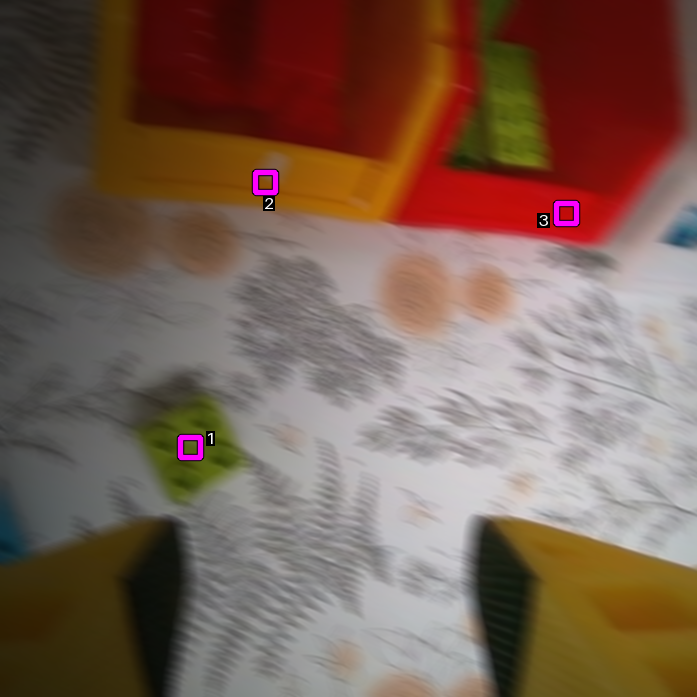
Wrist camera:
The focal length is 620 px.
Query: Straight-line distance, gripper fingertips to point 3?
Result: About 24.5 centimetres.
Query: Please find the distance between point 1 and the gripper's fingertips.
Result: About 14.8 centimetres.
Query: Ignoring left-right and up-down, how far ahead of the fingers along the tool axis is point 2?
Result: About 17.0 centimetres.
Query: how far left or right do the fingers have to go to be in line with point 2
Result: Left 2.3 centimetres.
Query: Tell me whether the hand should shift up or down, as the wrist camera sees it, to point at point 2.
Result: Up.
